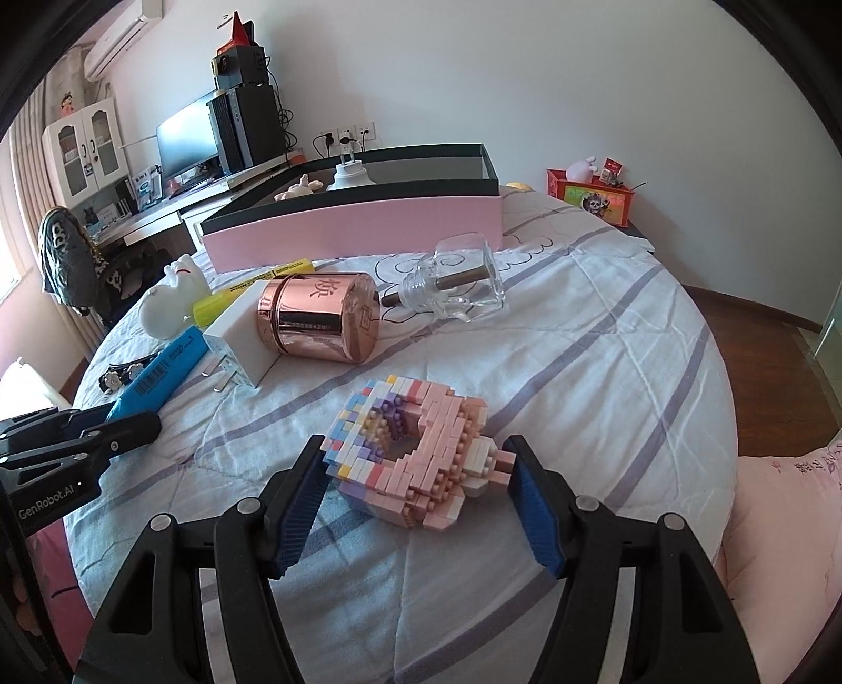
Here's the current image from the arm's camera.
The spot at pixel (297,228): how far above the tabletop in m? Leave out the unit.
0.030
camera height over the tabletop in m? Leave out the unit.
0.109
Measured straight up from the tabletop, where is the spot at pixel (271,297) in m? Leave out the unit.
0.036
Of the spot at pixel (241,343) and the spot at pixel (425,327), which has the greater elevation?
spot at pixel (241,343)
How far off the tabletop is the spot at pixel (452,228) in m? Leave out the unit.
0.018
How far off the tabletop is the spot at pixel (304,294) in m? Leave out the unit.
0.037
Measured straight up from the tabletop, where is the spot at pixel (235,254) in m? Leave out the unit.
0.016
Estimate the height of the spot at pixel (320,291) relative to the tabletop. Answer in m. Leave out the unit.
0.037
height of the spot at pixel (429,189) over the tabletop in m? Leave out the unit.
0.050
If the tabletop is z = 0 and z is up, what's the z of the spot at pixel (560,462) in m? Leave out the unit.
0.000
